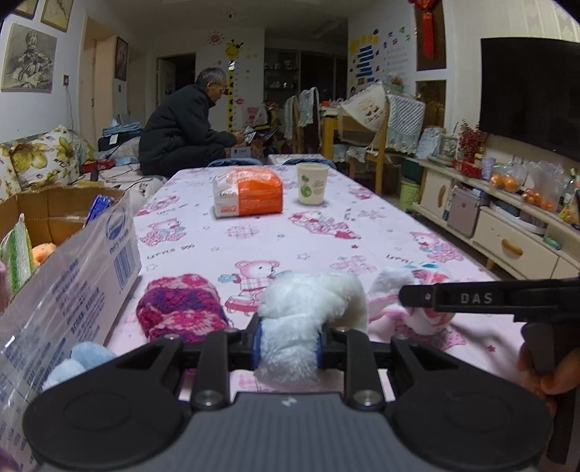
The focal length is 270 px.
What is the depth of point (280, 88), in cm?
395.5
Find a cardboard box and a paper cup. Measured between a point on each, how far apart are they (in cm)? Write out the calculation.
Cardboard box: pixel (71, 302), depth ≈ 13.0 cm
Paper cup: pixel (313, 176), depth ≈ 48.6 cm
Difference across the image ≈ 25.4 cm
Depth difference = 48.6 - 13.0 = 35.6 cm
Straight-line distance = √(difference across the image² + depth difference²) = √(25.4² + 35.6²) = 43.7 cm
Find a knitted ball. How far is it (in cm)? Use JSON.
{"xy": [184, 305], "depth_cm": 16.9}
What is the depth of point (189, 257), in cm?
31.4
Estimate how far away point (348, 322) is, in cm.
12.7
